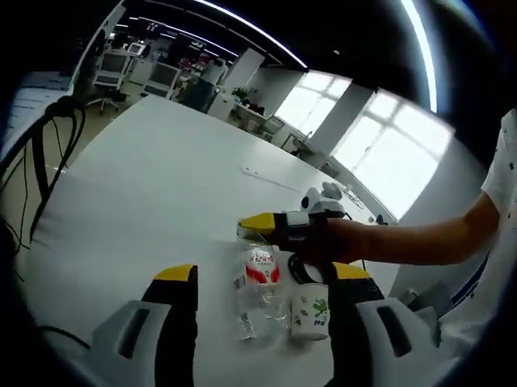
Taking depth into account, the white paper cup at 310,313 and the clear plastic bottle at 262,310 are 7.0 cm apart.
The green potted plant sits 328.3 cm from the camera.
